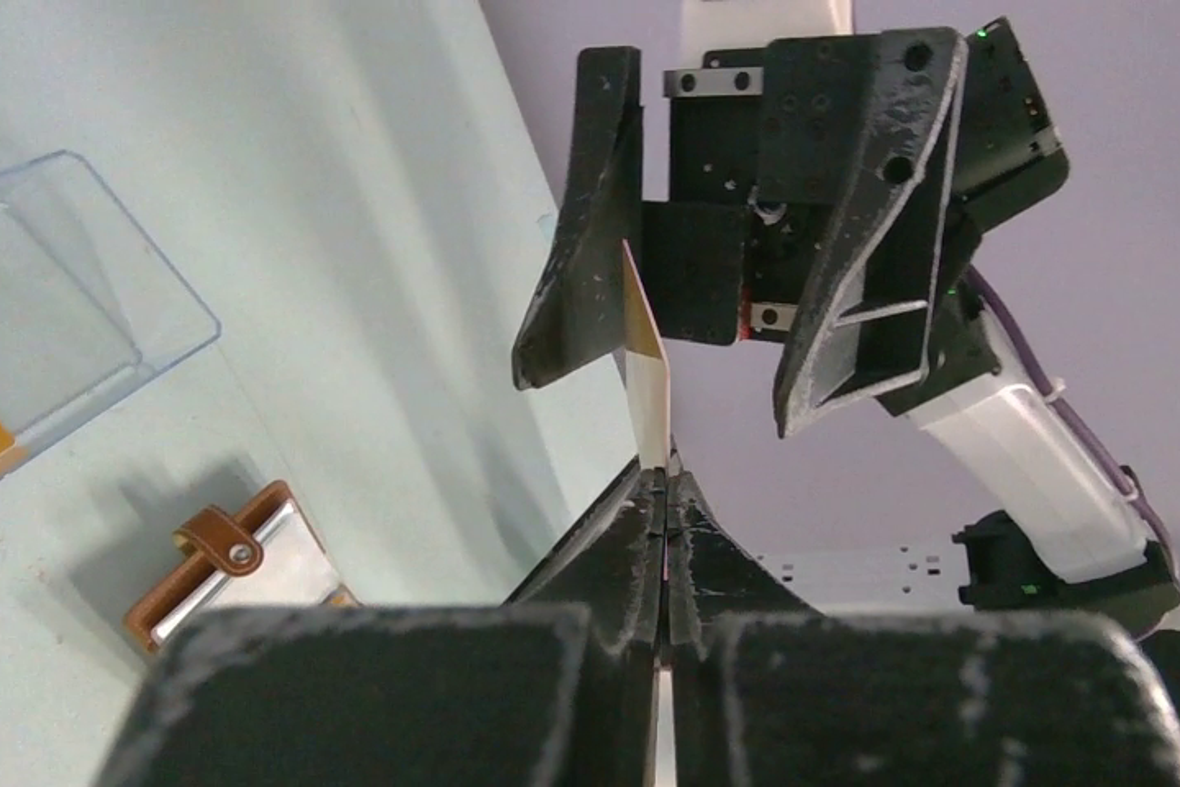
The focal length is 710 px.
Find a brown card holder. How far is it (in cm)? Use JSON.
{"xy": [218, 545], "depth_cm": 33.8}
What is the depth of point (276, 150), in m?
0.461
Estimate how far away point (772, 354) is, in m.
0.820
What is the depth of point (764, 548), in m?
0.922
